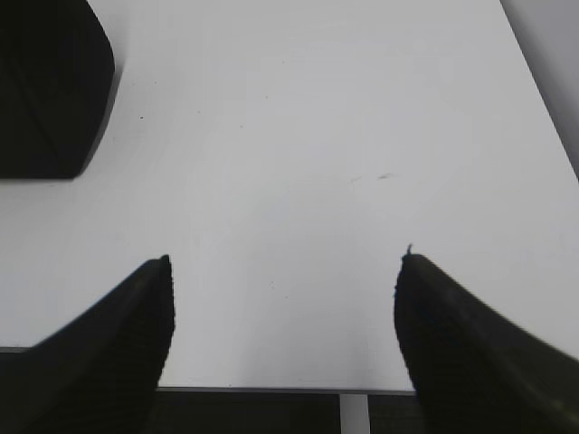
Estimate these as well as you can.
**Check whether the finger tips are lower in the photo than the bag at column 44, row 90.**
yes

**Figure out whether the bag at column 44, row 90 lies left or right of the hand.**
left

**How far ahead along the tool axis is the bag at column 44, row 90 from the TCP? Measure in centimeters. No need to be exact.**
25

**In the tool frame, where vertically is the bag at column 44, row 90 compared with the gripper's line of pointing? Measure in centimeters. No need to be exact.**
up 1

